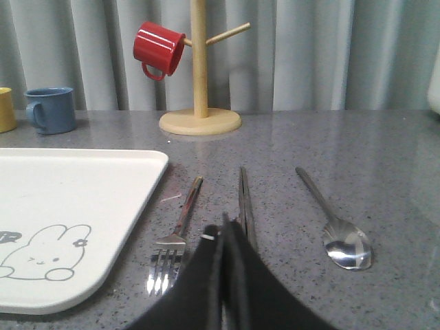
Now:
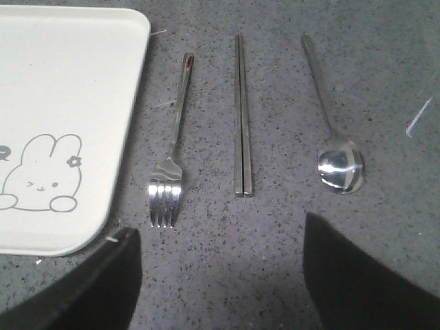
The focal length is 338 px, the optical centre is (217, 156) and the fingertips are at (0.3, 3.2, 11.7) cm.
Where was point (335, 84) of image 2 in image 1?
[331, 195]
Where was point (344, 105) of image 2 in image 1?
[342, 208]
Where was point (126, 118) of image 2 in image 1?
[137, 213]
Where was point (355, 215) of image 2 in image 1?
[372, 288]
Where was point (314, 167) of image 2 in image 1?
[321, 250]
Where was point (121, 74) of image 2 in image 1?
[138, 188]
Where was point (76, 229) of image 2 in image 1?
[66, 294]
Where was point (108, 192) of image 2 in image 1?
[107, 264]
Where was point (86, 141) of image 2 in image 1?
[96, 229]
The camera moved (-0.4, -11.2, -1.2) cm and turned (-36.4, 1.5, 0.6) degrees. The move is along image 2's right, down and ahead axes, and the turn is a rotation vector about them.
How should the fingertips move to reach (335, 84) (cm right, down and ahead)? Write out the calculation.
Match in image 1: (331, 195)
Lens distortion: small
With the camera's turn undone = (331, 195) rotated by (36.4, -1.5, -0.6) degrees = (336, -38)
Shift in y = -38 - 84 = -122 px
Pixels from centre = -38 - 156 = -194 px
Depth = (focal length * move down - pixels from centre * move ahead) / shift = (338 * (-11.2) - (-194) * (-1.2)) / (-122) = (-3785.6 - 232.8) / (-122) = -4018.4 / (-122) = 32.9 cm
Right of the camera = (x - centre x) * depth / focal length = (335 - 217) * 32.9 / 338 = 11.5 cm
Down from the camera = (y - centre y) * depth / focal length = (84 - 156) * 32.9 / 338 = -7.0 cm
From the fingertips = (right, down, depth) - fingertips = (11.5, -7.0, 32.9) - (0.3, 3.2, 11.7) = (11.2, -10.2, 21.2) cm
Between the fingers? no
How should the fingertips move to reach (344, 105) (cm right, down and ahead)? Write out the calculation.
Match in image 1: (342, 208)
Lens distortion: small
With the camera's turn undone = (342, 208) rotated by (36.4, -1.5, -0.6) degrees = (345, -22)
Shift in y = -22 - 105 = -127 px
Pixels from centre = -22 - 156 = -178 px
Depth = (focal length * move down - pixels from centre * move ahead) / shift = (338 * (-11.2) - (-178) * (-1.2)) / (-127) = (-3785.6 - 213.6) / (-127) = -3999.2 / (-127) = 31.5 cm
Right of the camera = (x - centre x) * depth / focal length = (344 - 217) * 31.5 / 338 = 11.8 cm
Down from the camera = (y - centre y) * depth / focal length = (105 - 156) * 31.5 / 338 = -4.8 cm
From the fingertips = (right, down, depth) - fingertips = (11.8, -4.8, 31.5) - (0.3, 3.2, 11.7) = (11.5, -8.0, 19.8) cm
Between the fingers? no
